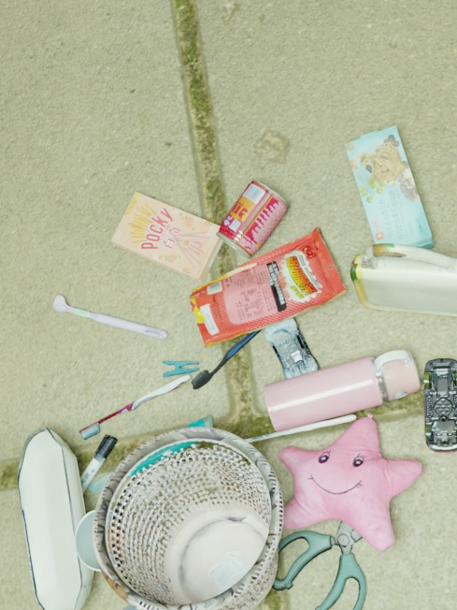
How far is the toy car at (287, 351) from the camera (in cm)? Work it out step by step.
Edges: (277, 322), (303, 374)
Physical size ~ 8.0 cm
Size in pixels = sqrt((303 - 277)**2 + (374 - 322)**2) = 58 px
Focal length ~ 860 px
Depth = focal length * physical size / size in pixels = 860 * 8.0 / 58 = 118.6 cm
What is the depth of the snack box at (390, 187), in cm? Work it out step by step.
Edges: (371, 132), (406, 245)
Physical size ~ 16.1 cm
Size in pixels = sqrt((406 - 371)**2 + (245 - 132)**2) = 118 px
Depth = focal length * physical size / size in pixels = 860 * 16.1 / 118 = 117.3 cm
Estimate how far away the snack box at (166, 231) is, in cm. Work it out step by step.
Edges: (121, 217), (214, 258)
Physical size ~ 15.0 cm
Size in pixels = sqrt((214 - 121)**2 + (258 - 217)**2) = 102 px
Depth = focal length * physical size / size in pixels = 860 * 15.0 / 102 = 126.5 cm
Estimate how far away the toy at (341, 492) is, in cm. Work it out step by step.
Edges: (284, 465), (423, 465)
Physical size ~ 17.8 cm
Size in pixels = 423 - 284 = 139 px
Depth = focal length * physical size / size in pixels = 860 * 17.8 / 139 = 110.1 cm
